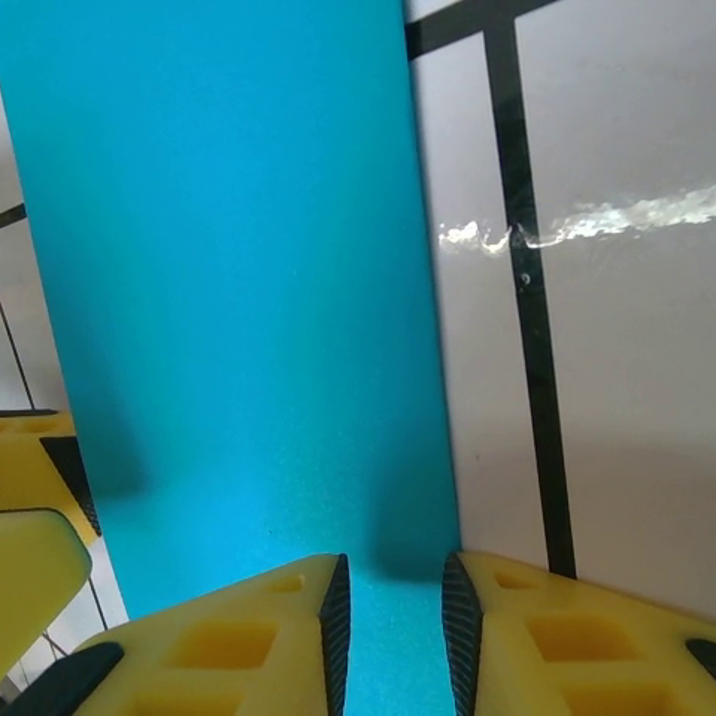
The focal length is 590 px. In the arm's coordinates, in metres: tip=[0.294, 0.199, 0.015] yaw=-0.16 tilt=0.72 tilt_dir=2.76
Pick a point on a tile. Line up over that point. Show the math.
Tile: at (487, 394)
Spot straight below the gripper: (416, 570)
Error right in the image ≈ 0.011 m
Error up in the image ≈ 0.033 m
Image right, in the arm's axes = (cos(yaw), sin(yaw)) = (cos(-0.16), sin(-0.16)) = (0.987, -0.159)
Image up, in the arm's axes = (-sin(yaw), cos(yaw)) = (0.159, 0.987)
Move = error right × image right + error up × image up = 0.011 × (0.987, -0.159) + 0.033 × (0.159, 0.987) = (0.016, 0.031) m
Target = tip + move = (0.294, 0.199) + (0.016, 0.031) = (0.310, 0.230) m
Distance to move = √(0.016² + 0.031²) = 0.035 m
Lined up already (within 0.02 m)? 0.035 ≥ 0.02, so no
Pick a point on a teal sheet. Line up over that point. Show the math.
Teal sheet: at (218, 167)
Spot straight below the gripper: (416, 570)
Error right in the image ≈ -0.039 m
Error up in the image ≈ 0.064 m
Image right, in the arm's axes = (cos(yaw), sin(yaw)) = (cos(-0.16), sin(-0.16)) = (0.987, -0.159)
Image up, in the arm's axes = (-sin(yaw), cos(yaw)) = (0.159, 0.987)
Move = error right × image right + error up × image up = -0.039 × (0.987, -0.159) + 0.064 × (0.159, 0.987) = (-0.028, 0.069) m
Target = tip + move = (0.294, 0.199) + (-0.028, 0.069) = (0.266, 0.268) m
Distance to move = √((-0.028)² + 0.069²) = 0.074 m
Lined up already (within 0.02 m)? 0.074 ≥ 0.02, so no
